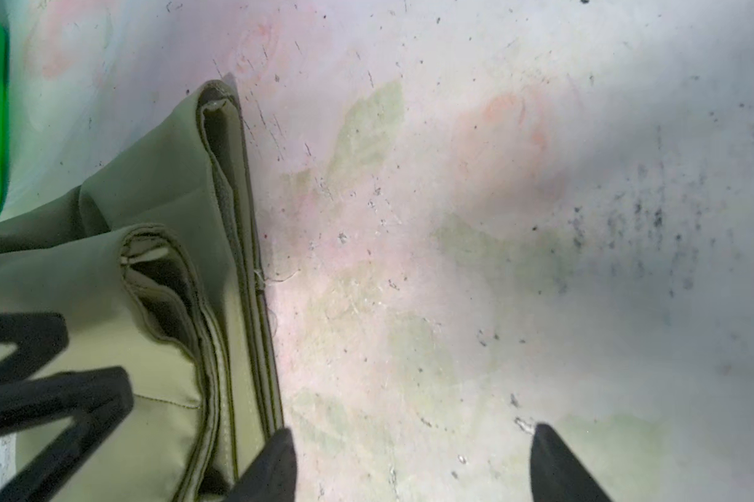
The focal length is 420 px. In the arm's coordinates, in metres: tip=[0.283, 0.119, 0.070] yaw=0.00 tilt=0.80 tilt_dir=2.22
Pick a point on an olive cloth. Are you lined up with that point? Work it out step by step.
Olive cloth: at (136, 256)
Going straight down, the gripper lands at: (492, 387)
Error right in the picture ≈ -0.149 m
Error up in the picture ≈ 0.043 m
Picture right, in the arm's axes = (cos(yaw), sin(yaw)) = (cos(0.00), sin(0.00)) = (1.000, 0.000)
Picture up, in the arm's axes = (-sin(yaw), cos(yaw)) = (0.000, 1.000)
Move = error right × picture right + error up × picture up = -0.149 × (1.000, 0.000) + 0.043 × (0.000, 1.000) = (-0.149, 0.043) m
Goal = tip + move = (0.283, 0.119) + (-0.149, 0.043) = (0.134, 0.162) m
Distance to move = √((-0.149)² + 0.043²) = 0.155 m
Lined up (within 0.02 m)? 0.155 ≥ 0.02, so no
